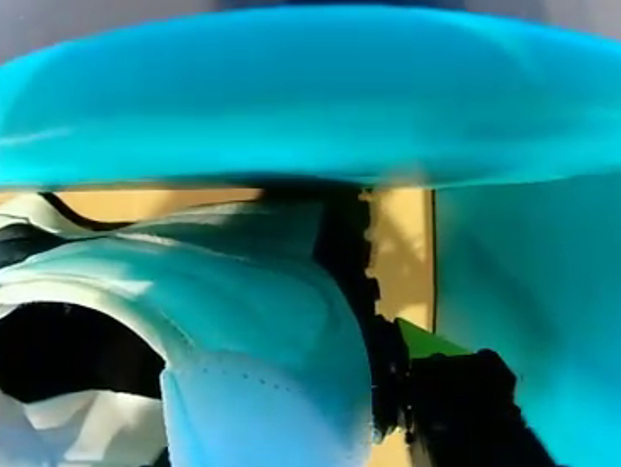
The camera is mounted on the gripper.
The spot at column 404, row 211 appears at a camera distance of 15.7 centimeters.
Looking through the camera, the spot at column 100, row 12 is about 15.3 centimeters away.
The z-distance from the camera to the spot at column 251, row 2 is 15.0 centimeters.
The spot at column 363, row 219 lies at roughly 15.5 centimeters from the camera.
The straight-line distance between the spot at column 584, row 29 and the spot at column 100, row 12 is 28.9 centimeters.
The range from the camera to the spot at column 362, row 221 is 15.4 centimeters.
In camera coordinates, the spot at column 584, row 29 has a depth of 14.1 centimeters.
The distance from the camera to the spot at column 392, row 204 is 15.6 centimeters.
